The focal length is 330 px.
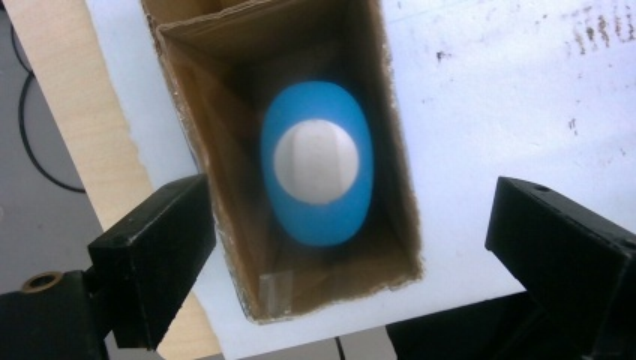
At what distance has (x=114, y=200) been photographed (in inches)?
13.12

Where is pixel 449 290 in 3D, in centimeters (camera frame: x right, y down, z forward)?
(14.0, 11.7, 34.0)

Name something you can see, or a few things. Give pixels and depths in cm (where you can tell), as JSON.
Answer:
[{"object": "blue bottle", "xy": [318, 170], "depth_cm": 12.5}, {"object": "box", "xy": [293, 161]}]

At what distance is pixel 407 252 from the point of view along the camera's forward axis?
0.179m

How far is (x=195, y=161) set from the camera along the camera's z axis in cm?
15.2

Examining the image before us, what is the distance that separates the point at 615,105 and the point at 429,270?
0.768 ft

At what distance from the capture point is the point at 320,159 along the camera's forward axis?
0.124 m

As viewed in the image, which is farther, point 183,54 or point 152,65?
point 152,65

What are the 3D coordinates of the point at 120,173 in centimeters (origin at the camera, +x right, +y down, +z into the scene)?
(-19.8, -0.6, 32.7)

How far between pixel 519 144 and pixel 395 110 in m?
0.227

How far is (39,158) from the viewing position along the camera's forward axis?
0.883 metres

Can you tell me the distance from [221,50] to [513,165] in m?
0.284

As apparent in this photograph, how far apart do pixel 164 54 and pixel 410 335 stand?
0.488 metres

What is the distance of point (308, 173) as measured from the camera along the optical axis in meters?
0.126

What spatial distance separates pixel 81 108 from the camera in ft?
1.034

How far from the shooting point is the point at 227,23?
0.149 m

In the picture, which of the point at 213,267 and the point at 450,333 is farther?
the point at 450,333
